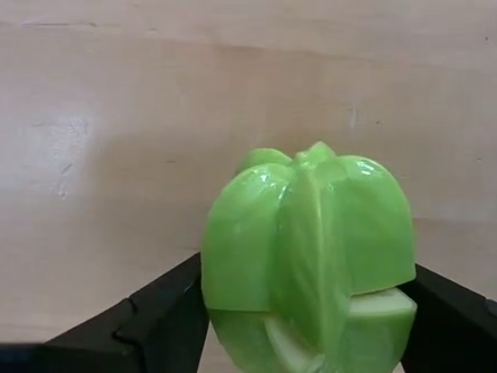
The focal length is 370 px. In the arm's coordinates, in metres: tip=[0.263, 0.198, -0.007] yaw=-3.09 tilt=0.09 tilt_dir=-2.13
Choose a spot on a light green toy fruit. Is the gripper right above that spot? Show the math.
Light green toy fruit: pixel (307, 288)
Spot straight below the gripper: (302, 271)
Error right in the picture: about -0.003 m
Error up in the picture: about 0.011 m, after correcting for the viewing angle (in raw pixels, the point is below the landing spot)
Picture right, in the arm's axes = (cos(yaw), sin(yaw)) = (cos(-3.09), sin(-3.09)) = (-0.999, -0.052)
Picture up, in the arm's axes = (-sin(yaw), cos(yaw)) = (0.052, -0.999)
Move = error right * picture right + error up * picture up = -0.003 * (-0.999, -0.052) + 0.011 * (0.052, -0.999) = (0.004, -0.011) m
Goal = tip + move = (0.263, 0.198) + (0.004, -0.011) = (0.267, 0.187) m
Length of the move = sqrt(0.004^2 + (-0.011)^2) = 0.012 m
Lined up (within 0.02 m)? 0.012 < 0.02, so yes
